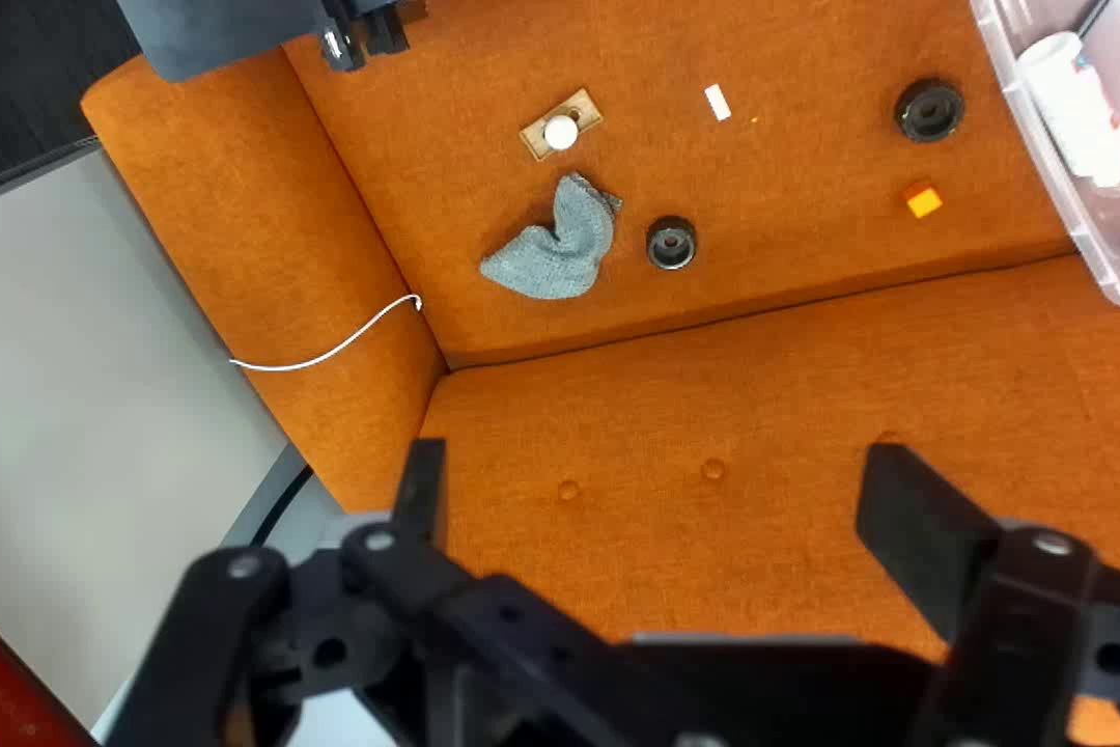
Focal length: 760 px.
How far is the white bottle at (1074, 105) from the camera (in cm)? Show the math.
Physical span ≈ 17.4 cm
Edge pixels: (1041, 39), (1115, 185)
Apparent span = √((1115 - 1041)² + (185 - 39)²) = 164 px
Depth = focal length · physical span / apparent span = 760 · 17.4 / 164 = 80.6 cm
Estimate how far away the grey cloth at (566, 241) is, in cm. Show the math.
Physical span ≈ 16.5 cm
Edge pixels: (518, 291), (611, 196)
Apparent span = √((611 - 518)² + (291 - 196)²) = 133 px
Depth = focal length · physical span / apparent span = 760 · 16.5 / 133 = 94.3 cm
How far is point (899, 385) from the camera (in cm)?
82.5
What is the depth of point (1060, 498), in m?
0.713
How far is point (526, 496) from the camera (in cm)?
93.7
